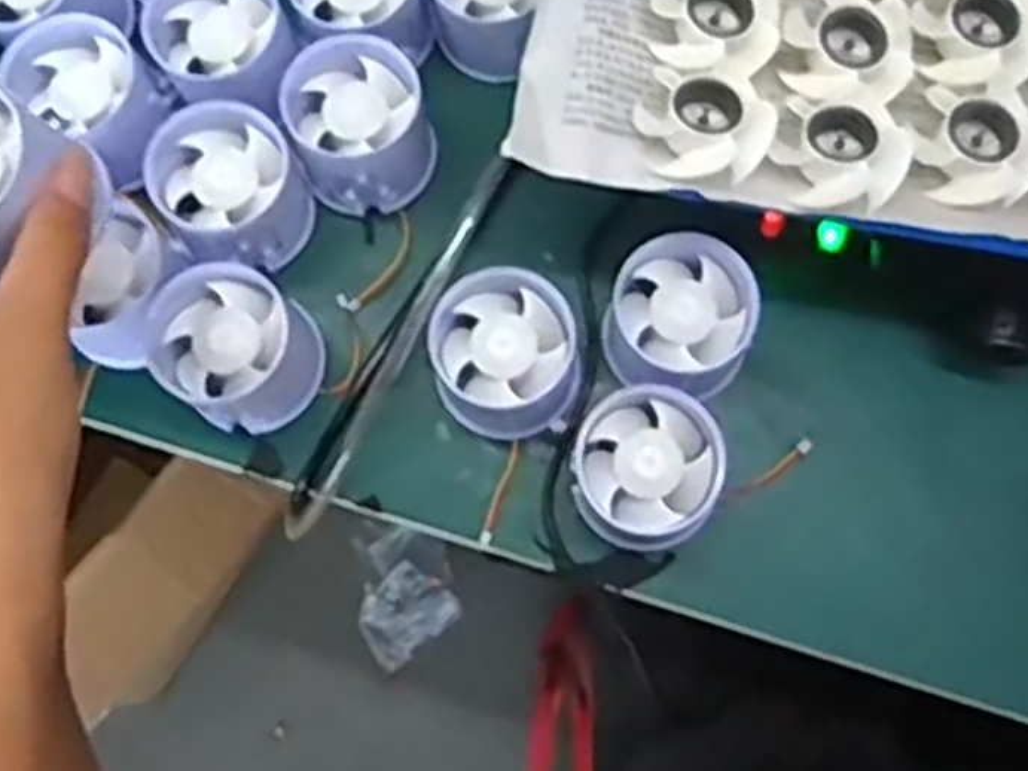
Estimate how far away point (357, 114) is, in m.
0.437
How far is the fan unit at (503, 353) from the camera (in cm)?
44.1
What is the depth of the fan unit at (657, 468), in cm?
43.1
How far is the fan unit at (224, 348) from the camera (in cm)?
44.3
